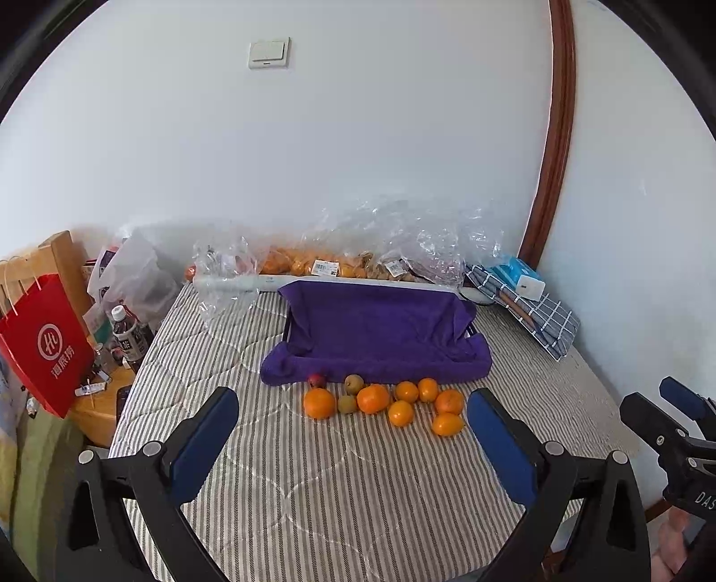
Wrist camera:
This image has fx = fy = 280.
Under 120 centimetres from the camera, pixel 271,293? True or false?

True

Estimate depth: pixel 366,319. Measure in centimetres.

It's roughly 50.3 centimetres from the lens.

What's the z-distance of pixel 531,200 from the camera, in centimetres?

The camera is 67.6 centimetres from pixel 531,200.

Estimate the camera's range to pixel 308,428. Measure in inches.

It's about 12.6 inches away.

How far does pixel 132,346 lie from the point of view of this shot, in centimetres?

Around 41.1 centimetres.

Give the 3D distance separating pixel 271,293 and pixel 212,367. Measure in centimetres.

About 21.7 centimetres.

